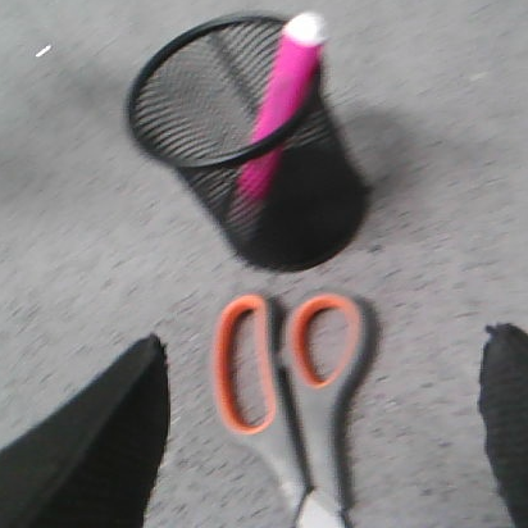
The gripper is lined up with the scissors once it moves one centimetre to the left and eleven centimetres down.
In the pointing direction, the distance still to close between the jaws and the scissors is eleven centimetres.
